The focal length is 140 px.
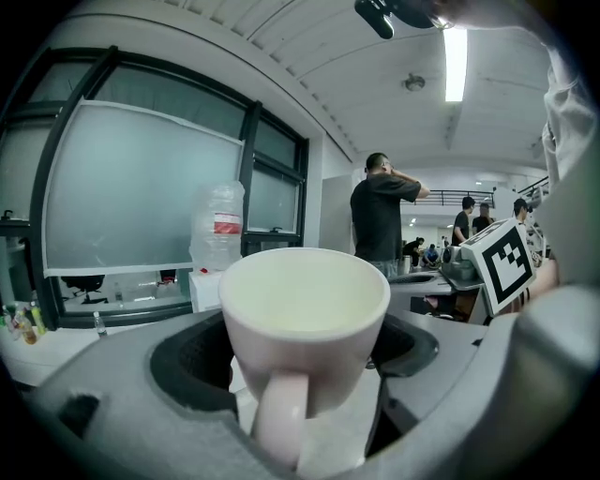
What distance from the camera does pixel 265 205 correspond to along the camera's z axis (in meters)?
1.50

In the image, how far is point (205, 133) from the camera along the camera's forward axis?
914 millimetres

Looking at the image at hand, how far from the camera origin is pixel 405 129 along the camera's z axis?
1.52 m

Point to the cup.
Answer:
(305, 315)

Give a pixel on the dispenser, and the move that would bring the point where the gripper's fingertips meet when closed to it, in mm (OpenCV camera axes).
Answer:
(208, 287), offset (-412, 155, 429)

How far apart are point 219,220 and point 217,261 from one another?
19.4 centimetres

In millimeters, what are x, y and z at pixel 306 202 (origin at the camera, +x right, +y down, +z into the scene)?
(68, -504, 1847)

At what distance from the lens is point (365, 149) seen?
2.30 metres

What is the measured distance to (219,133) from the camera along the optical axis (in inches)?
39.43

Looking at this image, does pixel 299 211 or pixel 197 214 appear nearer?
pixel 197 214

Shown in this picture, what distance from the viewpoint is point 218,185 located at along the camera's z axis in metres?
0.57

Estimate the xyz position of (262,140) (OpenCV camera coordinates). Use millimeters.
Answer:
(-448, -1176, 1438)

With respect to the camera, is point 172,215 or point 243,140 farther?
point 243,140

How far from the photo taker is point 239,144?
117.8 cm

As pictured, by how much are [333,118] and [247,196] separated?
5.651 feet

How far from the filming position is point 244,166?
1169 millimetres

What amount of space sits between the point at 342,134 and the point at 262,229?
2.03 metres

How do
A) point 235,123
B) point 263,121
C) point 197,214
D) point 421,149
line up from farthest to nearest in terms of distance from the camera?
point 421,149 → point 263,121 → point 235,123 → point 197,214

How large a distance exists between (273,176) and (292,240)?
80.6 centimetres
